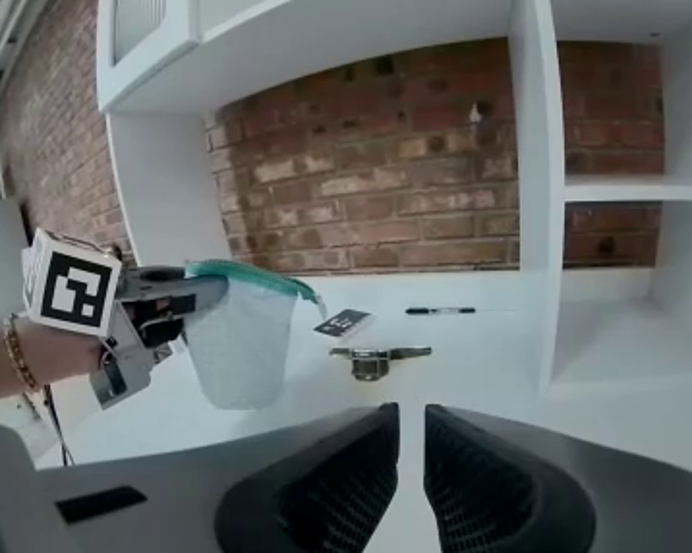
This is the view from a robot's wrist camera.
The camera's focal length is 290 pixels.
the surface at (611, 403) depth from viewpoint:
24 cm
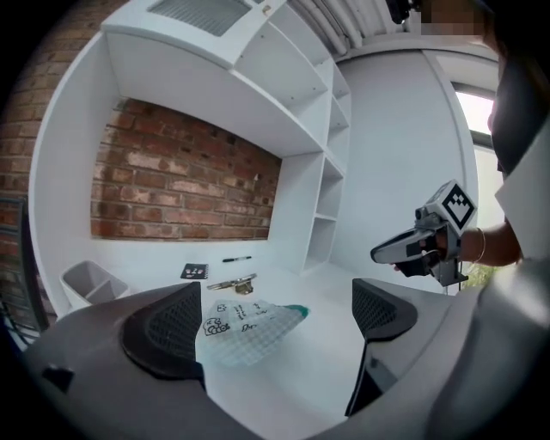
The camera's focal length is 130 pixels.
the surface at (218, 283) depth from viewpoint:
34 cm
